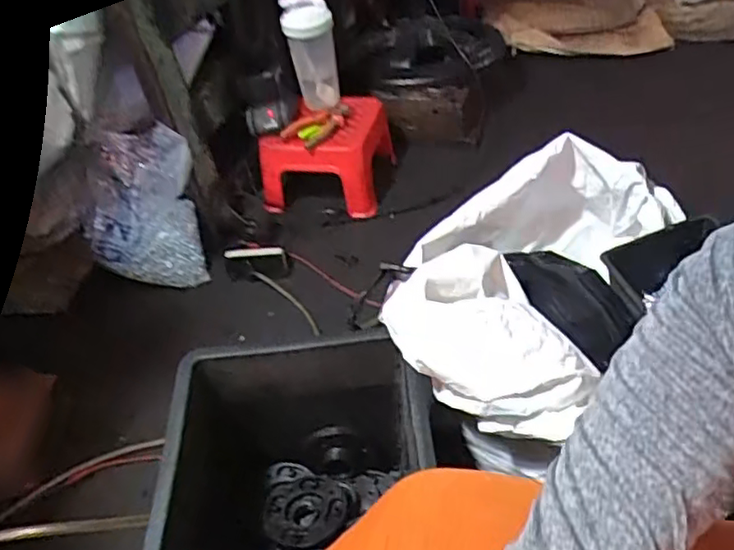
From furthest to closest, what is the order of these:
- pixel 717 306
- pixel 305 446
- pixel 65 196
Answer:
pixel 65 196
pixel 305 446
pixel 717 306

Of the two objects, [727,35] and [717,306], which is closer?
[717,306]

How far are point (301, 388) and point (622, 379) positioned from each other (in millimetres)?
492

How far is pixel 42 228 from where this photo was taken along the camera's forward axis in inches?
57.04

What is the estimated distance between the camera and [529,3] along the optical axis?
2.412 meters

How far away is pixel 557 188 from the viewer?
0.776m

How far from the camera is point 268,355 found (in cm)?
73.9

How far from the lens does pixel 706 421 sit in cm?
31.4

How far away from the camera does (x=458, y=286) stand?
2.222 feet

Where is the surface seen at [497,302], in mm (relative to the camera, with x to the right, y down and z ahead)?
(128, 27, 643)

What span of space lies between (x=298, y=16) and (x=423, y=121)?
365 mm

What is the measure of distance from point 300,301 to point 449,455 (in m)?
0.468

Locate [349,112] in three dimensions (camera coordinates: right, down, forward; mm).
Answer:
(-37, -342, 1374)

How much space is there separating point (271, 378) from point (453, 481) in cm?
36.4

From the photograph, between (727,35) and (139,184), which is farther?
(727,35)

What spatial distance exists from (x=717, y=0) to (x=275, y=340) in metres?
2.290

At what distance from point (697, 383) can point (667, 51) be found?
2.070 m

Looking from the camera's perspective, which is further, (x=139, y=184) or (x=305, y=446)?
(x=139, y=184)

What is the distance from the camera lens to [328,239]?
4.371 feet

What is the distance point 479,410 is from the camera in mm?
626

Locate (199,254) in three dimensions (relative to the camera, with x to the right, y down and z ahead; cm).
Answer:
(-31.1, -3.9, 122.1)

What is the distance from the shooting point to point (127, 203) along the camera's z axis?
1172mm

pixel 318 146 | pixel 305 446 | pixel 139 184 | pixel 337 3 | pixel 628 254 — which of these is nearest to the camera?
pixel 628 254
